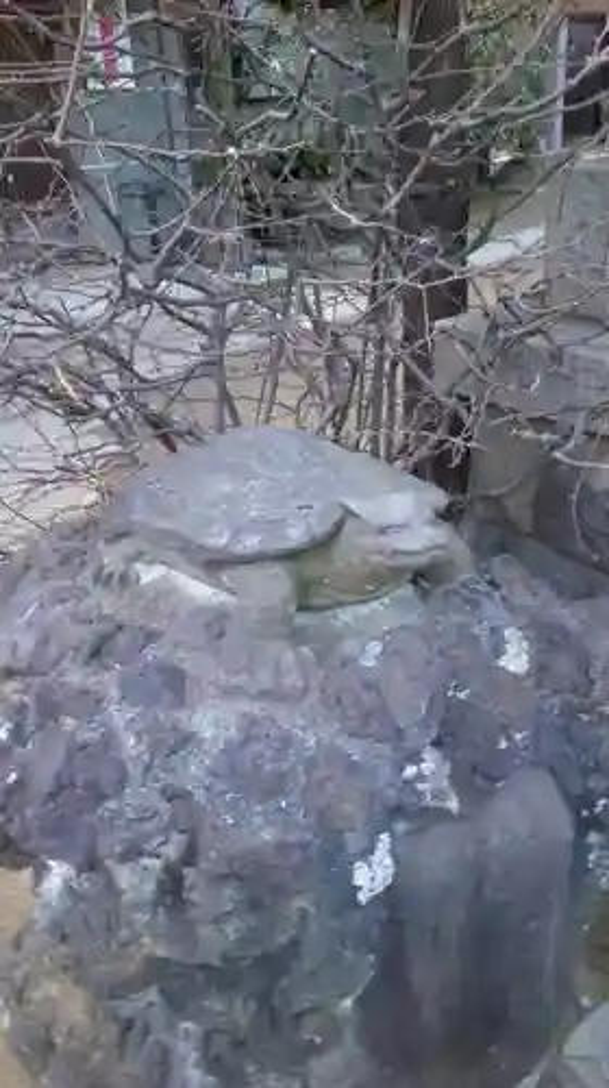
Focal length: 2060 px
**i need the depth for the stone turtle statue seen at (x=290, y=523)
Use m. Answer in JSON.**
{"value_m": 2.32}

